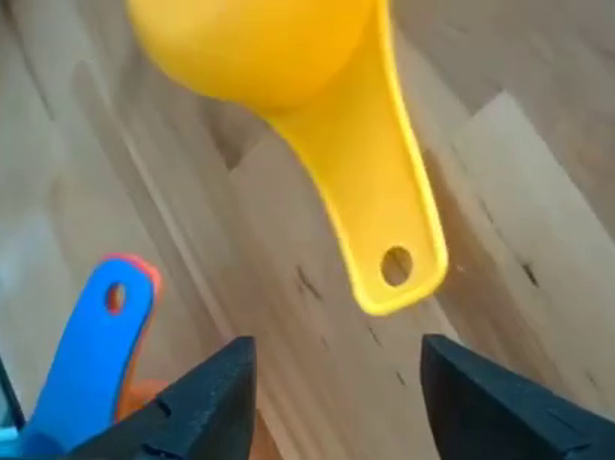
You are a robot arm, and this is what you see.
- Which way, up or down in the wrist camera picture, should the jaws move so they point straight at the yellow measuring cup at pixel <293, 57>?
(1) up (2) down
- (1) up
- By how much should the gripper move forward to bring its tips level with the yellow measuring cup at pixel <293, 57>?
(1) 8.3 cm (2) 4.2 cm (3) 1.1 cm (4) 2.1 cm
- (2) 4.2 cm
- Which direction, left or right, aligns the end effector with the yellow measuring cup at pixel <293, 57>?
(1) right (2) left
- (2) left
